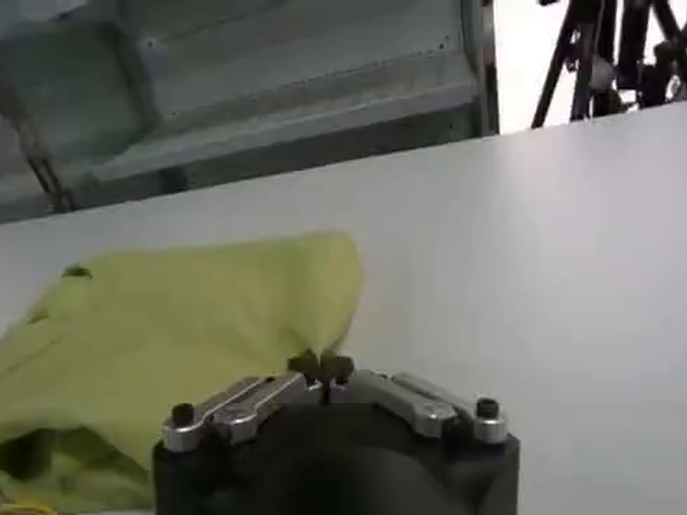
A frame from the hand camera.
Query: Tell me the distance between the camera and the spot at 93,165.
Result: 1117 mm
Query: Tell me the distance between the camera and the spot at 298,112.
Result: 1037 mm
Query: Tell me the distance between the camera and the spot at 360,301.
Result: 281 mm
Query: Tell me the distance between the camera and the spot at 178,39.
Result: 1268 mm
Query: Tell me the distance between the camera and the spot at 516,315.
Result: 241 mm
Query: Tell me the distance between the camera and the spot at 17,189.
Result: 1161 mm
